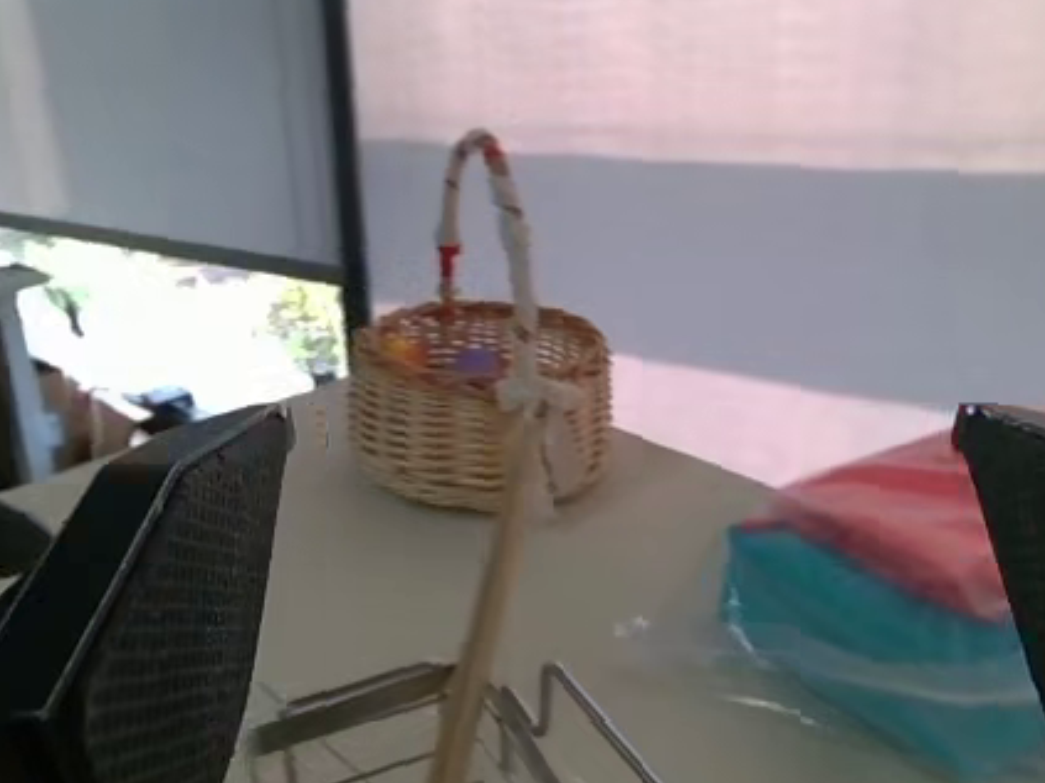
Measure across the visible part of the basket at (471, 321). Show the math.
Actual span ≈ 17.1 cm
Endpoints: (374, 321), (589, 321)
Span in the image = 589 − 374 = 215 px
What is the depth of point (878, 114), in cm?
81.7
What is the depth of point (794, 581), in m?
0.512
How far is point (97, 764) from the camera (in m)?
0.061
